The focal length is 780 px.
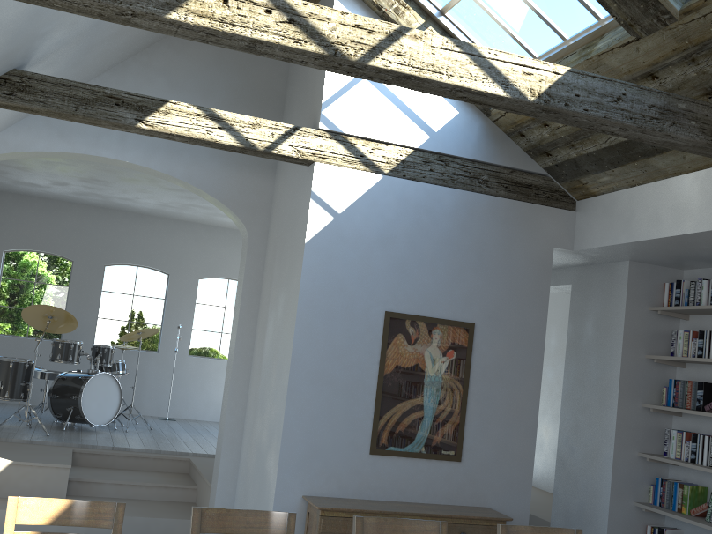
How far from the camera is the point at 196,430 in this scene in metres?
10.2

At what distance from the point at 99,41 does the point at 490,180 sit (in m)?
3.12

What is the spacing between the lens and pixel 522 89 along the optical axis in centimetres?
400

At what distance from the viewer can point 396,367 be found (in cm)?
577

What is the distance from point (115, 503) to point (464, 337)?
3.35m

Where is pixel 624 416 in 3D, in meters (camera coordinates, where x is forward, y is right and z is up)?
(6.40, 2.16, -1.21)

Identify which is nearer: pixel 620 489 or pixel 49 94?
pixel 49 94

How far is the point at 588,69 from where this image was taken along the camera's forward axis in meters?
5.01

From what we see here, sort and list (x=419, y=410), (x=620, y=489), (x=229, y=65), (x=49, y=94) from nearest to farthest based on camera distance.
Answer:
(x=49, y=94) → (x=419, y=410) → (x=620, y=489) → (x=229, y=65)

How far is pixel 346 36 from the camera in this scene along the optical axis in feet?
12.1

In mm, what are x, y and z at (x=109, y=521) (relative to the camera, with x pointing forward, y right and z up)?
(3182, -1021, -1054)

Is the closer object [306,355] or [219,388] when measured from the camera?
[306,355]

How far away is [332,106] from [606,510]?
3.85 metres

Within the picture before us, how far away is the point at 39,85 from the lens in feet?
16.7

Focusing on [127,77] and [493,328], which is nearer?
[493,328]

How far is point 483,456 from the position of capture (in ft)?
19.6

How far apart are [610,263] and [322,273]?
2644 millimetres

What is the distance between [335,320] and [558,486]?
281 cm

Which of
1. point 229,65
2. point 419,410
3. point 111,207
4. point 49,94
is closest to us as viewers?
point 49,94

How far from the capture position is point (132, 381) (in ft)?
37.0

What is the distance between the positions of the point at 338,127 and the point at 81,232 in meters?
6.68

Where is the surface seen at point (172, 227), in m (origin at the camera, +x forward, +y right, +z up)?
(11.63, -2.76, 0.59)

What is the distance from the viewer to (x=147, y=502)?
714 centimetres
